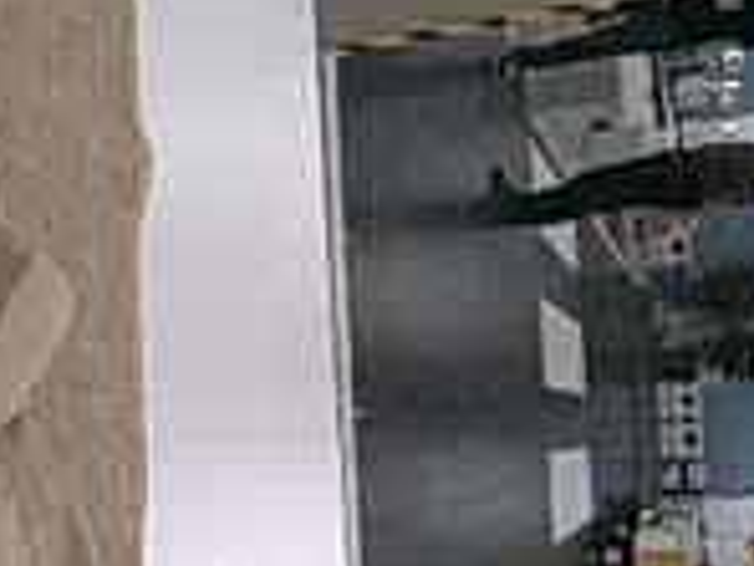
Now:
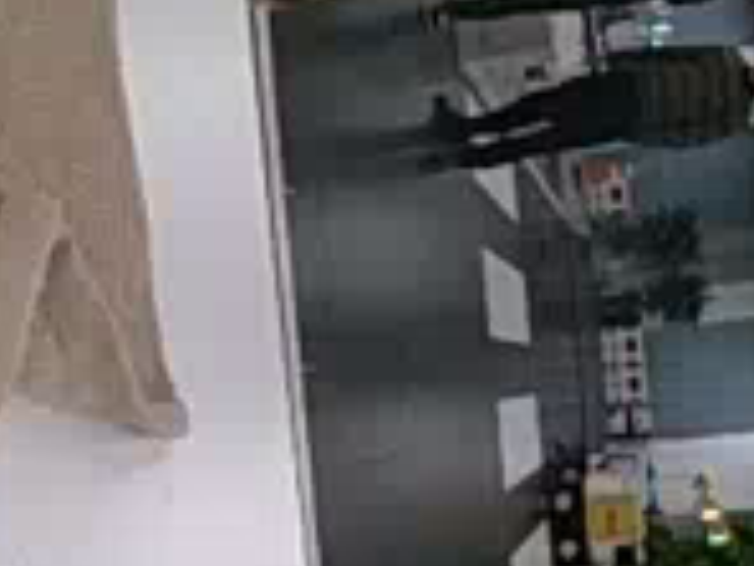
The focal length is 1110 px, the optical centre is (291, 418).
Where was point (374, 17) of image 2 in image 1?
[440, 64]
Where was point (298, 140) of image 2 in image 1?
[359, 183]
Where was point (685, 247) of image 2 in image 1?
[747, 303]
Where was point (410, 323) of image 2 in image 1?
[464, 371]
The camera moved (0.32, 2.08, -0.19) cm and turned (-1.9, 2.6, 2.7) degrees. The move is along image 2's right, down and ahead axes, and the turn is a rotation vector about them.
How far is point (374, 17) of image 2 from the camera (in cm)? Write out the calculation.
Match in image 1: (440, 64)
Lens distortion: small
Corrected for the turn = (440, 64) rotated by (1.9, -2.6, -2.7) degrees = (373, 19)
Shift in y = 19 - 17 = 2 px, too small to triangulate
Estimated depth ≈ 449.9 cm
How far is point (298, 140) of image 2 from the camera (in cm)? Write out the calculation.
Match in image 1: (359, 183)
Lens distortion: small
Corrected for the turn = (359, 183) rotated by (1.9, -2.6, -2.7) degrees = (297, 143)
Shift in y = 143 - 140 = 3 px, too small to triangulate
Estimated depth ≈ 341.1 cm
